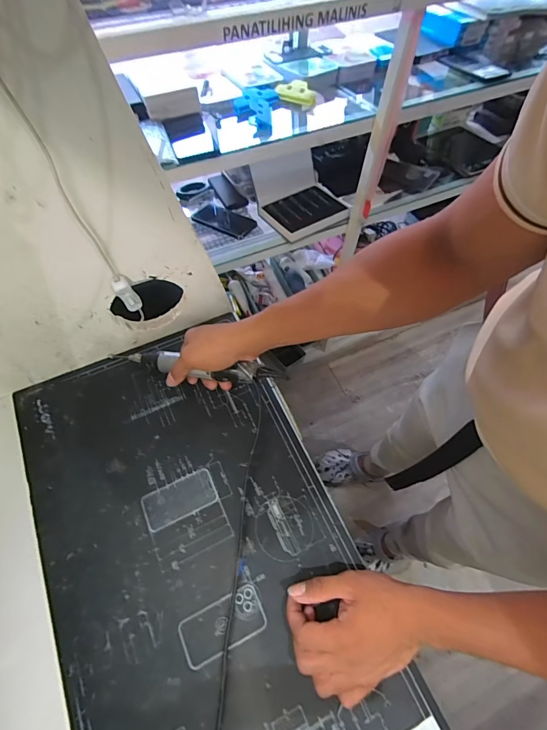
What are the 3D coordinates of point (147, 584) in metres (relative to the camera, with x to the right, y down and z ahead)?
(-0.144, 0.250, 0.412)

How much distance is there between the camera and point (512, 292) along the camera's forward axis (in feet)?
1.298

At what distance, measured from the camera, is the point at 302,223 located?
2.839 ft

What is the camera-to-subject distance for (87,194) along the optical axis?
1.089 feet

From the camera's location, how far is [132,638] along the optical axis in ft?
1.271

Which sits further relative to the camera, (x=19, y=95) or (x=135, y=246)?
(x=135, y=246)

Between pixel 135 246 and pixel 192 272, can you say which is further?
pixel 192 272

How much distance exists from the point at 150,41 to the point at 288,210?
0.533 metres

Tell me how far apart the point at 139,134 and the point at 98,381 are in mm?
335

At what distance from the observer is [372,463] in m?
1.154

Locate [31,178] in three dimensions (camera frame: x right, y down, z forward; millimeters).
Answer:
(-202, -156, 301)

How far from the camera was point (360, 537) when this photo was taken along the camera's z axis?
3.655ft

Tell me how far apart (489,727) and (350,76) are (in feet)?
5.281

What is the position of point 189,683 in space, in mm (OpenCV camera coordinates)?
(-87, 329, 373)

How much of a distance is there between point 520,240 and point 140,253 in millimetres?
367

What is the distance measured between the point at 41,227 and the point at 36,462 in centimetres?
30.0

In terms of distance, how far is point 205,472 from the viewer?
471 millimetres

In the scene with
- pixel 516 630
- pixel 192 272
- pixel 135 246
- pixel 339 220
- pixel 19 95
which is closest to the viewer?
pixel 19 95

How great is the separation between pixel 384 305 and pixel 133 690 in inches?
18.51

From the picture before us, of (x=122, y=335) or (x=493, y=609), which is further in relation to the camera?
(x=122, y=335)

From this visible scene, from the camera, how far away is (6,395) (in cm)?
50.7

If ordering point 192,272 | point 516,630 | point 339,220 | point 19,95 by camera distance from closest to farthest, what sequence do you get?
1. point 19,95
2. point 516,630
3. point 192,272
4. point 339,220

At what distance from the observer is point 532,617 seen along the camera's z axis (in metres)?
0.316
